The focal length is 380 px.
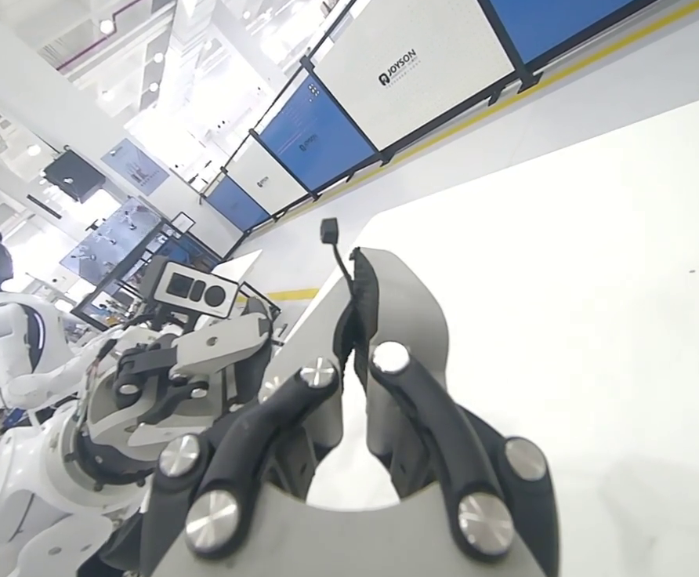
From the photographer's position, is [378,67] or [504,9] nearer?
[504,9]

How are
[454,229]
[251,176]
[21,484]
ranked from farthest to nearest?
[251,176] → [454,229] → [21,484]

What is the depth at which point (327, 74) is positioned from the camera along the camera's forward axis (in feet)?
9.062

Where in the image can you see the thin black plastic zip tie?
(330, 231)

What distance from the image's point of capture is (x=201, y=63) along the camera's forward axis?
513.0 centimetres

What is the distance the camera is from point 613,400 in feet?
0.748

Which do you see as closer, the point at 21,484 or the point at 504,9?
the point at 21,484

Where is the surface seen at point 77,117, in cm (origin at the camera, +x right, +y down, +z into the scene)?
(-351.7, -225.6, 466.2)

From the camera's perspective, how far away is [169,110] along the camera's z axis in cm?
526.4

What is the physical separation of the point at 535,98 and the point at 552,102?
181mm

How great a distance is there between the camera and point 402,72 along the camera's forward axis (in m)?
2.458

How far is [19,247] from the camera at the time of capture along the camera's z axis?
16.779 ft

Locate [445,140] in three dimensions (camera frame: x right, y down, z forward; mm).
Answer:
(717, -1069, 2477)

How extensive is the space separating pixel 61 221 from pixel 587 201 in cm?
649.5

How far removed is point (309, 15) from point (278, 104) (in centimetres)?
250.6

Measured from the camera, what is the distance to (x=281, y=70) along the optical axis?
502.7 cm

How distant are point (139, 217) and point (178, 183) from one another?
2.837 feet

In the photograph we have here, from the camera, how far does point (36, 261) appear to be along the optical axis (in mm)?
5140
